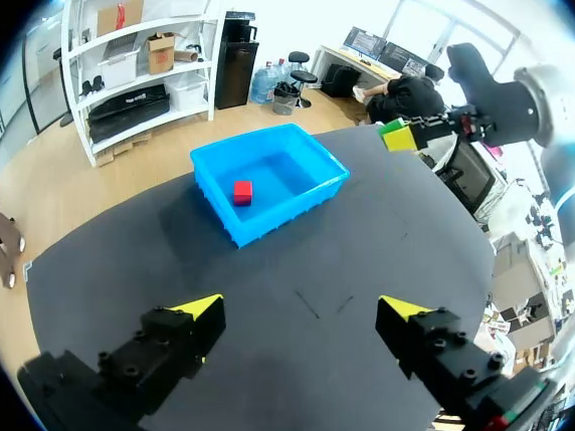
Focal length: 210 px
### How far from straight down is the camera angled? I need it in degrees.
38

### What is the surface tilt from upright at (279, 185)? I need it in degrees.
88

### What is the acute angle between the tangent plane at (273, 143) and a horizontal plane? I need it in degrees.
87

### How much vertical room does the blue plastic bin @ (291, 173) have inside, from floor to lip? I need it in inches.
2.7

